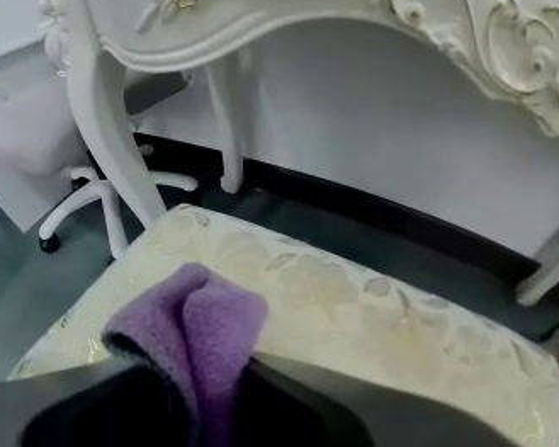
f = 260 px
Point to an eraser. Not in the image
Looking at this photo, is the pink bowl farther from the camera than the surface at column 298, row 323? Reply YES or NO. Pink bowl not found
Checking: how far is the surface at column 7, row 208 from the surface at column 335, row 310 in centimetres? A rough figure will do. Roughly 101 centimeters
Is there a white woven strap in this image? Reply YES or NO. NO
